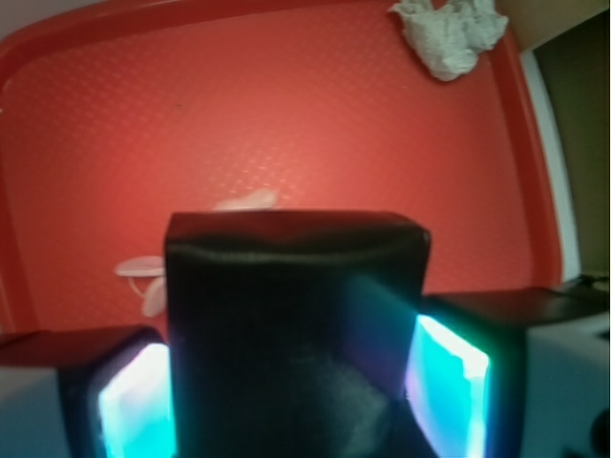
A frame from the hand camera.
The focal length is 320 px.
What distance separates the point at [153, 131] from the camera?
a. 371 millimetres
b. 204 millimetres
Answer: b. 204 millimetres
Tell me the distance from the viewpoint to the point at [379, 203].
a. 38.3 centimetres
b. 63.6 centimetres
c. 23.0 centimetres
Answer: c. 23.0 centimetres
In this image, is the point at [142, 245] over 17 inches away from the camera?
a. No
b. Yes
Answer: a. No
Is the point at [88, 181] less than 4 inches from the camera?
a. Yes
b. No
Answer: b. No
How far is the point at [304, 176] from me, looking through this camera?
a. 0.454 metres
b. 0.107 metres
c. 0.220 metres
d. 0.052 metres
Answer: c. 0.220 metres
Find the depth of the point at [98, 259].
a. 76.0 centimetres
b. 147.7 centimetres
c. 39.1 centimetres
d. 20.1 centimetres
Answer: d. 20.1 centimetres
